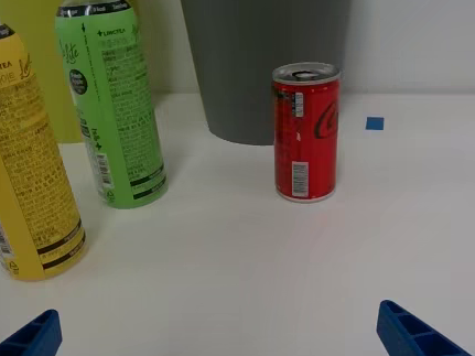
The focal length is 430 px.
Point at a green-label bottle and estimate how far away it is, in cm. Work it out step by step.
Position in the image: (105, 65)
Endpoints: (69, 82), (145, 66)
Apparent span = √((145 − 69)² + (82 − 66)²) = 78 px
True span ≈ 6.0 cm
Depth = focal length × true span / apparent span = 430 × 6.0 / 78 = 33.1 cm
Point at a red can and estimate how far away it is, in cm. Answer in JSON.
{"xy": [306, 105], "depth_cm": 32.0}
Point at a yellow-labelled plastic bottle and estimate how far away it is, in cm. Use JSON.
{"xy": [7, 151], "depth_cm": 26.1}
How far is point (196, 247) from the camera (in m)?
0.33
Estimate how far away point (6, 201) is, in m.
0.27
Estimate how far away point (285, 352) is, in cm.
24.0
